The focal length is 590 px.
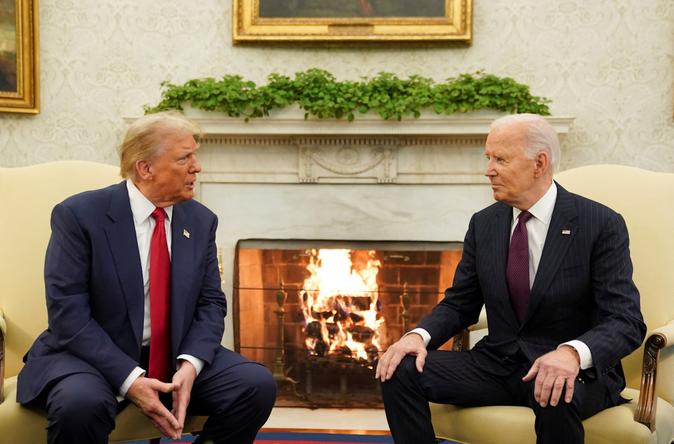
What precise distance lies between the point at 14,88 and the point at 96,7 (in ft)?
2.44

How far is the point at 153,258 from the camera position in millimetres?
2016

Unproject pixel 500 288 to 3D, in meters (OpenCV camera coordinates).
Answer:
(0.57, 0.23, 2.05)

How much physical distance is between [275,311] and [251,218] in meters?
0.61

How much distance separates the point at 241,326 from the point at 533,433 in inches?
91.2

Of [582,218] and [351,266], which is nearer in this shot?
[582,218]

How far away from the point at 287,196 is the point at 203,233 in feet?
5.15

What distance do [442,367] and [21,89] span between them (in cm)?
325

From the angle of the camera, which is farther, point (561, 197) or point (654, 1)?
point (654, 1)

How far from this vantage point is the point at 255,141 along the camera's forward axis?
12.0 feet

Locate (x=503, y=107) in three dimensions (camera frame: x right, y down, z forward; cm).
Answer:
(95, -66, 339)

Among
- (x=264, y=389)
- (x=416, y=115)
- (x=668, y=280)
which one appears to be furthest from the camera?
(x=416, y=115)

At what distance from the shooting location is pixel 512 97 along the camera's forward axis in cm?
337

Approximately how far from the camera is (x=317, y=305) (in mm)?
3750

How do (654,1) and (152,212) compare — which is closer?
(152,212)

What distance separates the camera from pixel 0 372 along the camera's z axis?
1.92 meters

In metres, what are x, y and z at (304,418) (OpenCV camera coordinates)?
(-0.19, 1.14, 3.43)

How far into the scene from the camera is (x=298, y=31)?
3760 millimetres

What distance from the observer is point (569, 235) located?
199 centimetres

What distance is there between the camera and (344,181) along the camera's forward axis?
12.1 feet

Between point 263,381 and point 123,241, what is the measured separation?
0.66 metres

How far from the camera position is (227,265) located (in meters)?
3.78

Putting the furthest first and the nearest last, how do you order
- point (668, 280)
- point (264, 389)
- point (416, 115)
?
point (416, 115) > point (668, 280) > point (264, 389)
